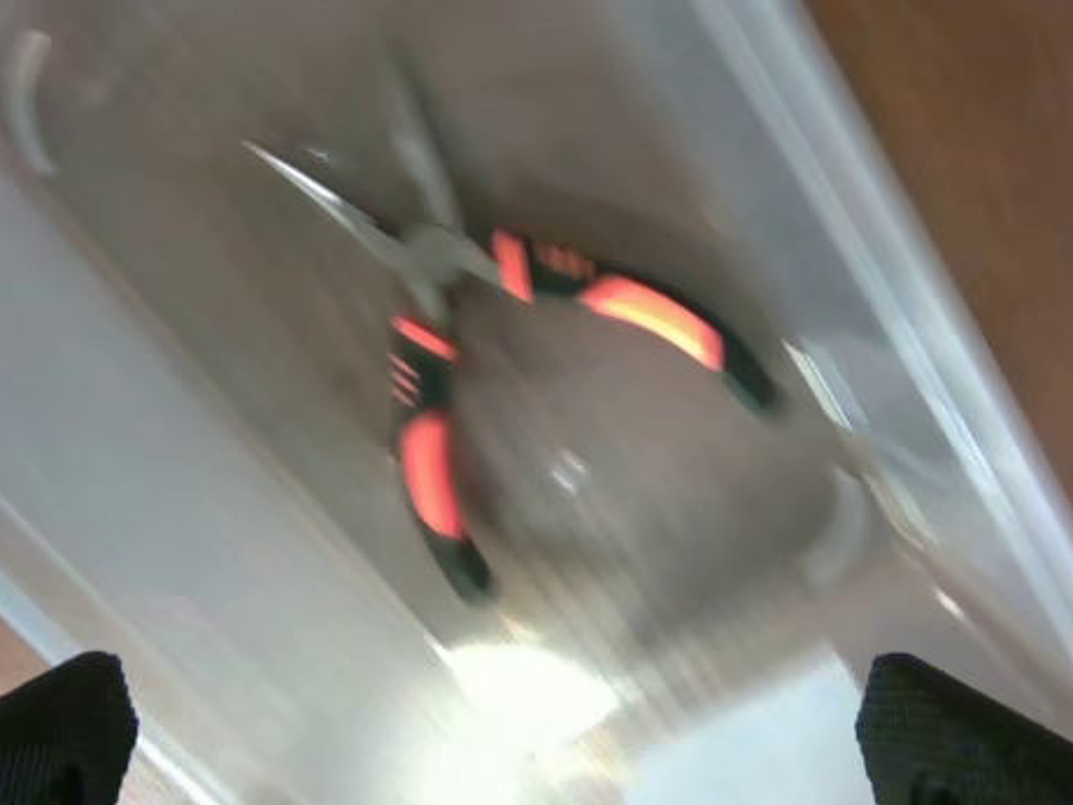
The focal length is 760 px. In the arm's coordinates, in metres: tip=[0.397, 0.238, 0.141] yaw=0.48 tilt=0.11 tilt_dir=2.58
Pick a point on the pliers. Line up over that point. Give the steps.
Pliers: at (434, 257)
Spot straight below the gripper: (521, 371)
Offset right in the picture ~ -0.025 m
Offset up in the picture ~ 0.037 m
Picture right, in the arm's axes = (cos(yaw), sin(yaw)) = (cos(0.48), sin(0.48)) = (0.887, 0.462)
Picture up, in the arm's axes = (-sin(yaw), cos(yaw)) = (-0.462, 0.887)
Move = offset right * picture right + offset up * picture up = -0.025 * (0.887, 0.462) + 0.037 * (-0.462, 0.887) = (-0.039, 0.021) m
New position = tip + move = (0.397, 0.238) + (-0.039, 0.021) = (0.358, 0.259) m
Length of the move = sqrt((-0.039)**2 + 0.021**2) = 0.044 m
Lined up before the move (within 0.02 m)? 0.044 >= 0.02, so no
